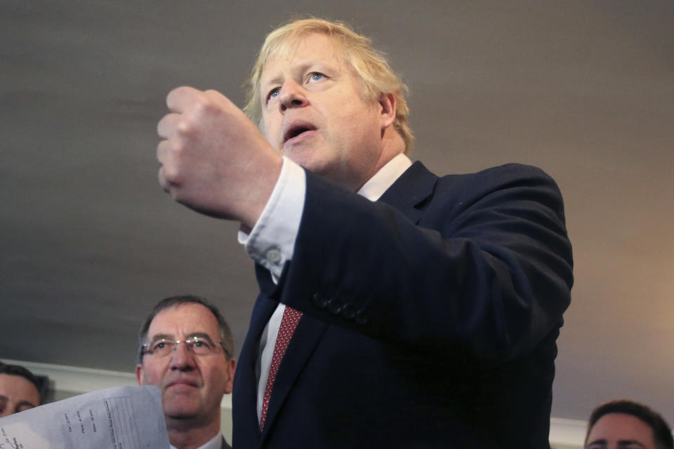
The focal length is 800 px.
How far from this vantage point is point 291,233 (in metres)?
0.61

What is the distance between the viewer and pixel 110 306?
6.02 m

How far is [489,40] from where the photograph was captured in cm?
308

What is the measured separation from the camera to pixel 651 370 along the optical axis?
6496mm

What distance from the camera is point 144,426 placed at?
103 centimetres

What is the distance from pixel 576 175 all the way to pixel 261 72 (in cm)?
291

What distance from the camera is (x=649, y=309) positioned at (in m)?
5.48

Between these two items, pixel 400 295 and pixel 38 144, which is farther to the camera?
pixel 38 144

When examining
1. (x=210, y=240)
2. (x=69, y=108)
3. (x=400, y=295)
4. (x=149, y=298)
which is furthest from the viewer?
(x=149, y=298)

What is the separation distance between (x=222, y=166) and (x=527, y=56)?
277cm

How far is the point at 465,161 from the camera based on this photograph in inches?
154

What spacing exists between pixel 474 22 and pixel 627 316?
10.9 ft

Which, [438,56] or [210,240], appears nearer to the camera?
[438,56]

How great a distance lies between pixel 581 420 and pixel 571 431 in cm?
14

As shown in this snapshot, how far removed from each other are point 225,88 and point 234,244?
5.42ft

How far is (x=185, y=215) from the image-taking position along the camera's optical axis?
15.2 ft

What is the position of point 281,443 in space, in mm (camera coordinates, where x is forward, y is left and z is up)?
(812, 56, -221)

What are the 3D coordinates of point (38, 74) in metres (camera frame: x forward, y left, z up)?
(3.45, 1.28, 0.65)

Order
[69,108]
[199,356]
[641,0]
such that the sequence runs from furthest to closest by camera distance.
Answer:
[69,108]
[641,0]
[199,356]

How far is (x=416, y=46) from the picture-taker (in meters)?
3.14

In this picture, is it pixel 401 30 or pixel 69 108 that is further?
pixel 69 108

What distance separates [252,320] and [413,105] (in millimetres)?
2584

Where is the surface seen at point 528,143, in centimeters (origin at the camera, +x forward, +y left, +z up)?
(373, -89, 38)
